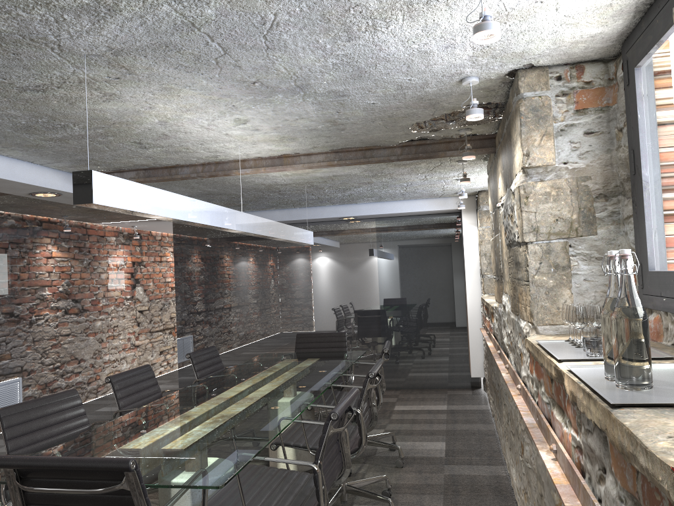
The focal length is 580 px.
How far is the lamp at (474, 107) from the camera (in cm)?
247.9
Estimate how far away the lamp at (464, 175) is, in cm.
432.1
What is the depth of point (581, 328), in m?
1.904
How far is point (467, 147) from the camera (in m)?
3.332
